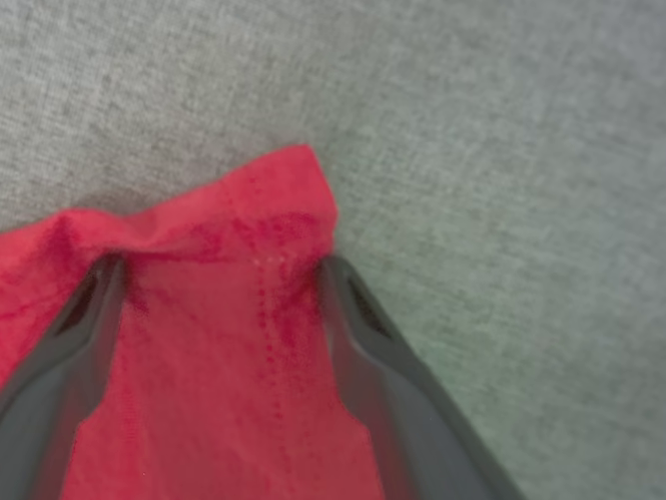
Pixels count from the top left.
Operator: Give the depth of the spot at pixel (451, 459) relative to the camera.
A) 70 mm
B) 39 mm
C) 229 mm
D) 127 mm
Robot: A) 70 mm
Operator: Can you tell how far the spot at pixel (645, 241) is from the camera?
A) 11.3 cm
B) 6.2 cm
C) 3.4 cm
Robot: A) 11.3 cm
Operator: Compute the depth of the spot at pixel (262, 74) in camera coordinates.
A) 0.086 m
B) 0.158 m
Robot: A) 0.086 m
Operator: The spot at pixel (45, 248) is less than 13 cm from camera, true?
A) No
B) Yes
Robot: B) Yes
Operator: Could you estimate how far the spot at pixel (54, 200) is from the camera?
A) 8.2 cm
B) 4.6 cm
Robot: A) 8.2 cm
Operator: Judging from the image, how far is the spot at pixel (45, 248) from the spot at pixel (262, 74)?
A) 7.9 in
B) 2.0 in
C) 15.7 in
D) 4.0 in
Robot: B) 2.0 in
